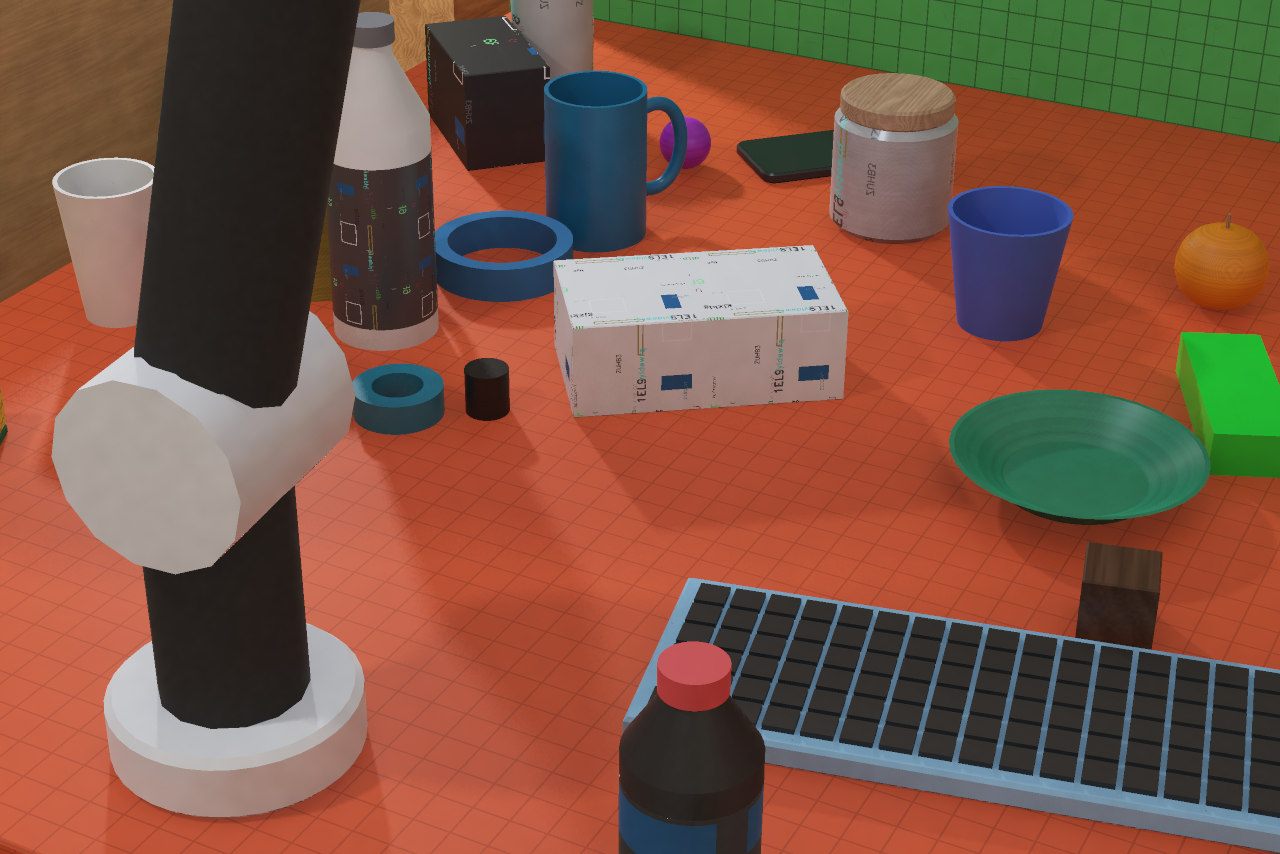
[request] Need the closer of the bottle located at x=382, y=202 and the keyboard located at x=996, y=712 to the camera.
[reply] The keyboard.
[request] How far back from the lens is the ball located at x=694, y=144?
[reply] 5.4 ft.
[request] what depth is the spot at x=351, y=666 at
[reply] 3.5 ft.
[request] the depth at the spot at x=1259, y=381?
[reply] 4.4 ft.
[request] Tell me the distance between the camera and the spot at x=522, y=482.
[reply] 4.2 ft.
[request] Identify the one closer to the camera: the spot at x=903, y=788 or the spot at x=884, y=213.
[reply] The spot at x=903, y=788.
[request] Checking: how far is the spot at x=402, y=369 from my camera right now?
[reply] 4.4 ft.
